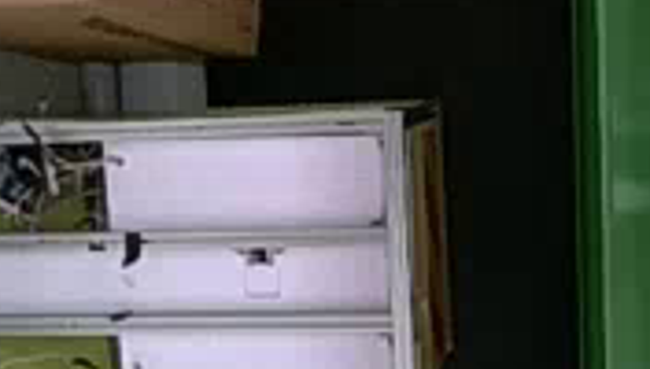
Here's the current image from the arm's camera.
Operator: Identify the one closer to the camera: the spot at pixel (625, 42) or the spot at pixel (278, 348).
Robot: spot at pixel (625, 42)
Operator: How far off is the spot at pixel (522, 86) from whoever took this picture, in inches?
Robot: 46.5
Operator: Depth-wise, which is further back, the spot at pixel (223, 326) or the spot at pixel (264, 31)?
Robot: spot at pixel (264, 31)
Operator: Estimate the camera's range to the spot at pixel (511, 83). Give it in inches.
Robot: 46.7
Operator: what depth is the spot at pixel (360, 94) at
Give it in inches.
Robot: 49.3
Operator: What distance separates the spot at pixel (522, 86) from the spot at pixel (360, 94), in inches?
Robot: 10.0
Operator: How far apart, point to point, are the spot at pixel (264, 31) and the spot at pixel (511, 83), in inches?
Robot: 15.7
